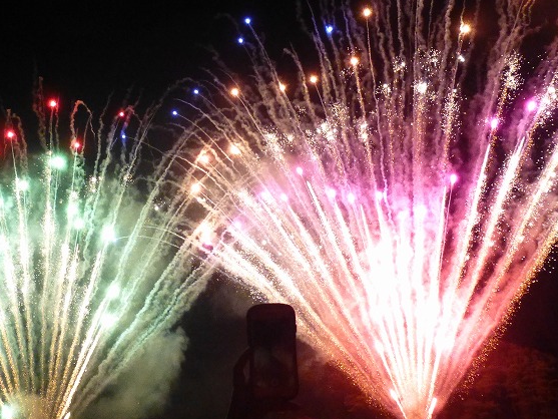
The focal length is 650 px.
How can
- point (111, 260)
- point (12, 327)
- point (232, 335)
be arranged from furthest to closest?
point (232, 335)
point (111, 260)
point (12, 327)

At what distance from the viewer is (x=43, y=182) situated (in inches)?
760

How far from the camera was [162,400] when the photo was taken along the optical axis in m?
32.3

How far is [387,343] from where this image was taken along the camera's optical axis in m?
19.9

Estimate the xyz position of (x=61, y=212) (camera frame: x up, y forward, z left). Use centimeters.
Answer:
(-9, 2035, 695)

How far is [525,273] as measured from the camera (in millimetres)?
29039

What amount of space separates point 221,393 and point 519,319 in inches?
560

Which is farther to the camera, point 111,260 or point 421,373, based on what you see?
point 111,260

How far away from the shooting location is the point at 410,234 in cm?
1791

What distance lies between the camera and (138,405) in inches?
1246

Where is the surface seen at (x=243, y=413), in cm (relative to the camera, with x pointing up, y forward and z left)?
(-48, 158, 9)

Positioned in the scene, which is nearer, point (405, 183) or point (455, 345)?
point (405, 183)

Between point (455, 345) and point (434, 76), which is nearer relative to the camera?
point (434, 76)

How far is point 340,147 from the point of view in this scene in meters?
16.6

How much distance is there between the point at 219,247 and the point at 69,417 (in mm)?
13375

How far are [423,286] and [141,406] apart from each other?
60.5 ft

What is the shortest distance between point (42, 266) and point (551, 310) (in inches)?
854

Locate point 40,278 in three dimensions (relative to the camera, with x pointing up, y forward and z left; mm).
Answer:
(-2549, 23539, 8803)

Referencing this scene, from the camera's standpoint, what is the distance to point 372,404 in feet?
96.4

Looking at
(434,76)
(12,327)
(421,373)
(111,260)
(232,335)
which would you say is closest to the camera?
(434,76)

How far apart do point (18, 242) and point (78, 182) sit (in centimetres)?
314

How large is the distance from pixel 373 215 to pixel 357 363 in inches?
415

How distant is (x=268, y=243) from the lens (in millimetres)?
18513
